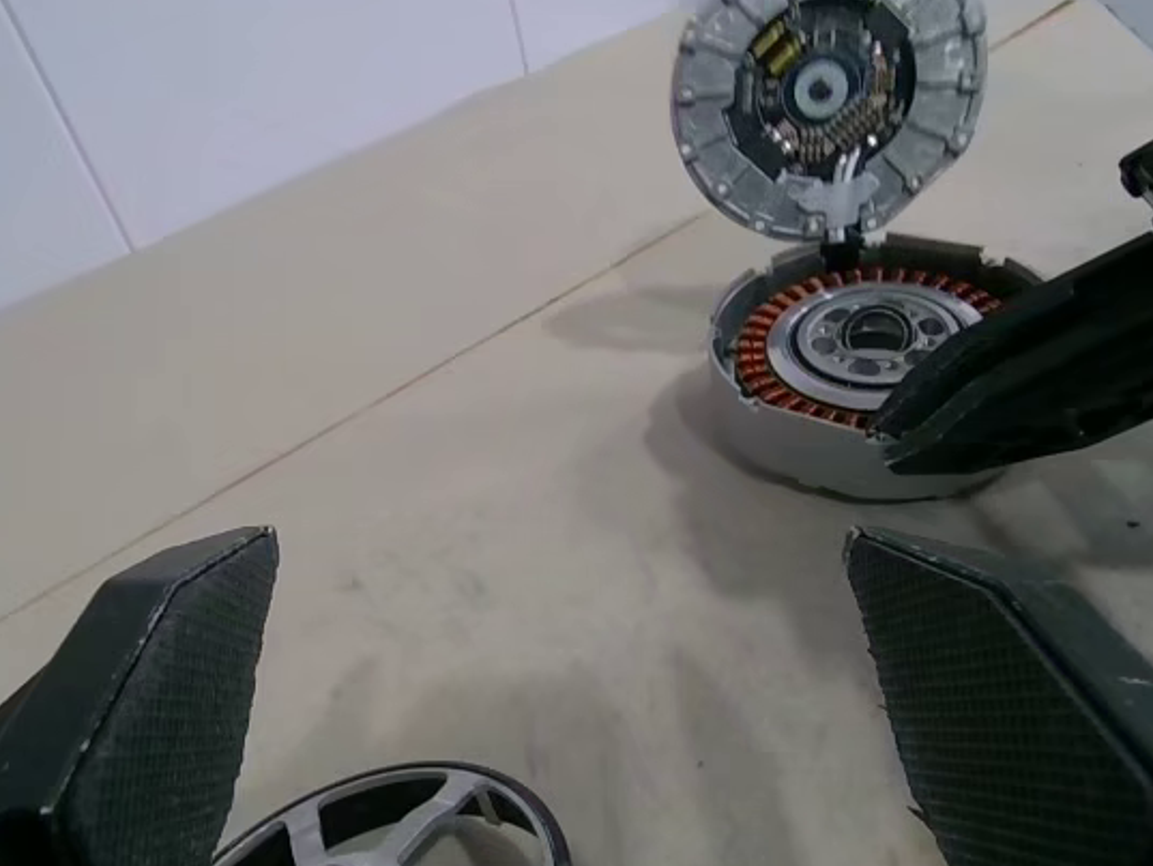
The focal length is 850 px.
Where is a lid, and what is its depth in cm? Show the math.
Location: (829, 80)
Opposite edges: (673, 102), (980, 102)
Apparent size = 980 - 673 = 307 px
Real size ~ 8.0 cm
Depth = focal length * real size / apparent size = 850 * 8.0 / 307 = 22.1 cm
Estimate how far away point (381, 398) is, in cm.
34.5
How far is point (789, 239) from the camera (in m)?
0.251
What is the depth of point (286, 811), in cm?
17.2
